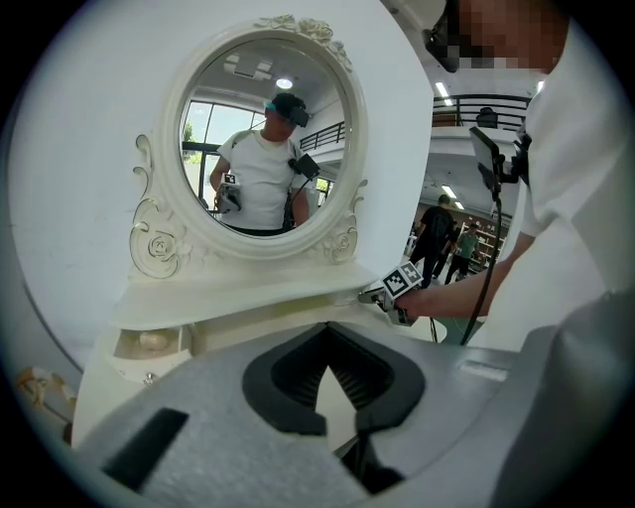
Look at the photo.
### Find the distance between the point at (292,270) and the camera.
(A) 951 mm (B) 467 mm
B

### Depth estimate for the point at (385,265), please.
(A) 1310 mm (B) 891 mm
B

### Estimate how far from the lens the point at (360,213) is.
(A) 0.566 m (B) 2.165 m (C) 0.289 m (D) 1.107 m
A

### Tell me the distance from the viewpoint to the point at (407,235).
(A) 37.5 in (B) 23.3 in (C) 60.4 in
A

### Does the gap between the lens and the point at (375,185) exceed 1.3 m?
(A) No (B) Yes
A

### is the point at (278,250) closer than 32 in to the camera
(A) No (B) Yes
B

